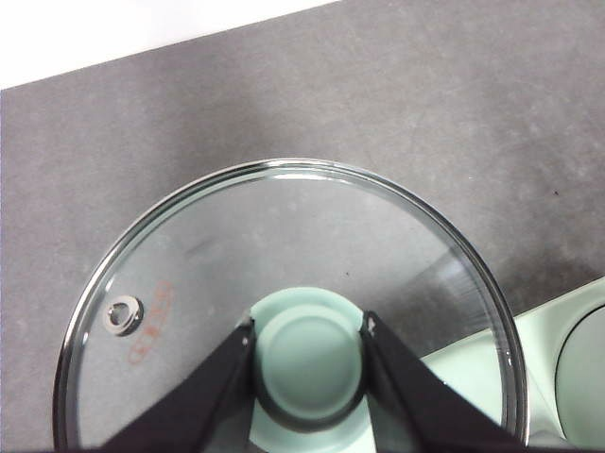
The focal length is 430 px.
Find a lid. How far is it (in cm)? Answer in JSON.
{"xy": [328, 230], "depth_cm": 37.1}
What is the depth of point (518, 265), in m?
0.392
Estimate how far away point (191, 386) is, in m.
0.085
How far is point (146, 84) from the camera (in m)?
0.429
